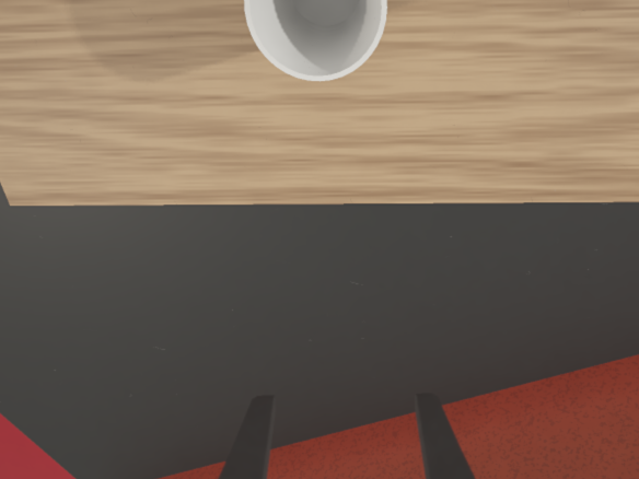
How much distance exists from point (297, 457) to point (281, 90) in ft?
1.667

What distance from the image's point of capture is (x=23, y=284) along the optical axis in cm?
55.0

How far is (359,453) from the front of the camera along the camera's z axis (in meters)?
0.680

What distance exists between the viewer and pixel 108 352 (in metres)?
0.593

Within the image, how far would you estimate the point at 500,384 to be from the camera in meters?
0.578

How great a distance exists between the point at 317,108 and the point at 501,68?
0.470ft

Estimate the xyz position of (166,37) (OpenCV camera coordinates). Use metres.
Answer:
(-0.113, -0.150, 0.408)

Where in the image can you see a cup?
[316, 26]

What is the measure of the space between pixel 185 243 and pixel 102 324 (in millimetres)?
147

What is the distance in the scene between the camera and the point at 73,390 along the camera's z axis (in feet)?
2.069

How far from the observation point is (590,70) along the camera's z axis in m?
0.394

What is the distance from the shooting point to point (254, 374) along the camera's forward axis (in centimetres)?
59.6

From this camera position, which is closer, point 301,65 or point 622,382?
point 301,65

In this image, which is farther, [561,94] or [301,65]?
[561,94]

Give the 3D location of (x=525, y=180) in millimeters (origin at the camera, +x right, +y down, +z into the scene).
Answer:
(175, -49, 446)

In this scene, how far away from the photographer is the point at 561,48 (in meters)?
0.388

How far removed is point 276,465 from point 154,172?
0.454 metres
